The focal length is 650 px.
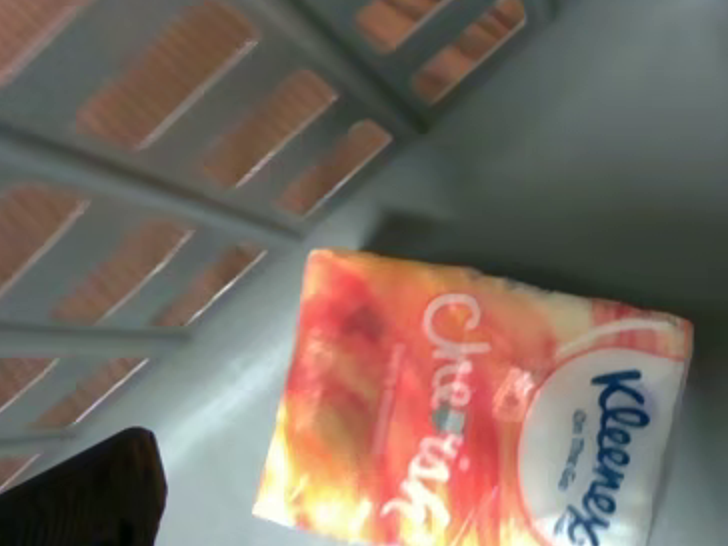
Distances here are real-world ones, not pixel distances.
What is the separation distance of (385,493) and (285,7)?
8.5 centimetres

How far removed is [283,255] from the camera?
15.9 cm

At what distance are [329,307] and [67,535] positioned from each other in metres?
0.059

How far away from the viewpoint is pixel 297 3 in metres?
0.094

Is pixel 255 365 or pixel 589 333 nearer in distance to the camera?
pixel 589 333

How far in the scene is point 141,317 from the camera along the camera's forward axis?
141 mm

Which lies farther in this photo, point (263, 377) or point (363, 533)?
point (263, 377)

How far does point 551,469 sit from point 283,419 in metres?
0.052

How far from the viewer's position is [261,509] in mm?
133

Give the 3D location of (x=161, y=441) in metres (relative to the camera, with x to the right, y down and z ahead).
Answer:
(-0.048, 0.040, 0.168)

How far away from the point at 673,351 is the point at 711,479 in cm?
3.4

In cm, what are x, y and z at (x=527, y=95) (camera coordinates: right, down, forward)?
(3.6, -4.0, 14.0)

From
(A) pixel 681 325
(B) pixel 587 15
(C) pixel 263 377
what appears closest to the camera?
(A) pixel 681 325

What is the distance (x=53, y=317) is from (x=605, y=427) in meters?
0.099

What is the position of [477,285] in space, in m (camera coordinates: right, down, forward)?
(0.021, 0.002, 0.120)

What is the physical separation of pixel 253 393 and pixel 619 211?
9.4 centimetres

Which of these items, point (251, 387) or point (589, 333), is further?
point (251, 387)

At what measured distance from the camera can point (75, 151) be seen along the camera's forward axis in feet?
0.312

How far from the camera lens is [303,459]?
0.130 meters

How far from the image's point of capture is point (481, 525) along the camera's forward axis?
0.116 metres

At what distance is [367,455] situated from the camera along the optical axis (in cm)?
12.5

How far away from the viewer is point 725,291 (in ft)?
0.401

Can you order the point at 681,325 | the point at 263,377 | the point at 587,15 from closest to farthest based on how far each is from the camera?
the point at 681,325
the point at 587,15
the point at 263,377
